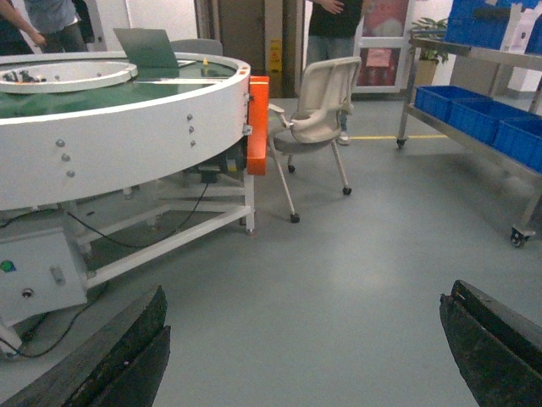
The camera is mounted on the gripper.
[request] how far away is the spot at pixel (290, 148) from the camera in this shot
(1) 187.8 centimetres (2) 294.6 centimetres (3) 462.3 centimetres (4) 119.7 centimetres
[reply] (1) 187.8 centimetres
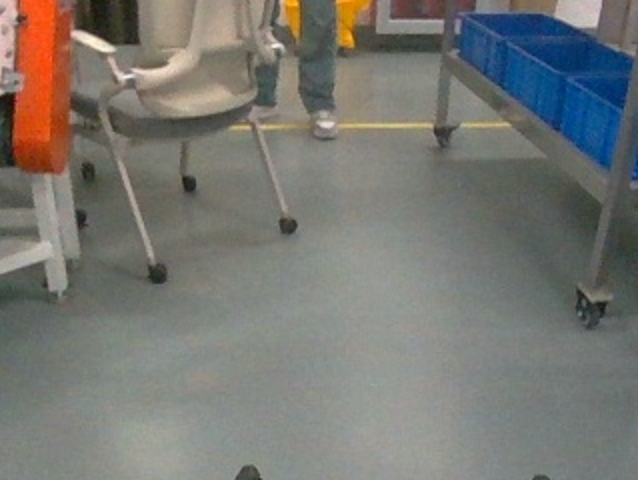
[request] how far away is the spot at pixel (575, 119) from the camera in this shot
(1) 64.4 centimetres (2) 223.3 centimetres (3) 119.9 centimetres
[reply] (2) 223.3 centimetres
